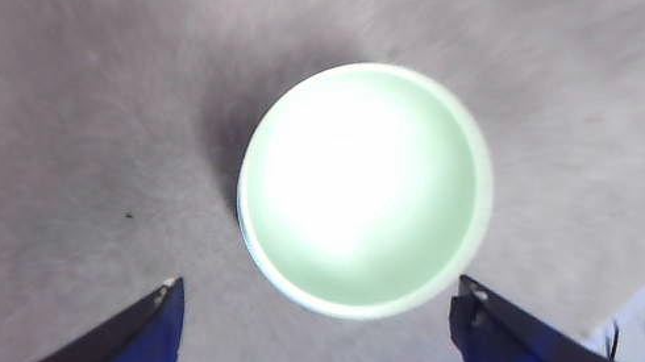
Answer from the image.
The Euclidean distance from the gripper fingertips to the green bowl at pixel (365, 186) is 28 cm.
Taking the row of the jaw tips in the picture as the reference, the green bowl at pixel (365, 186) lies above it.
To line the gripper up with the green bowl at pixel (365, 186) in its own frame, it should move 3 cm right and 8 cm down.
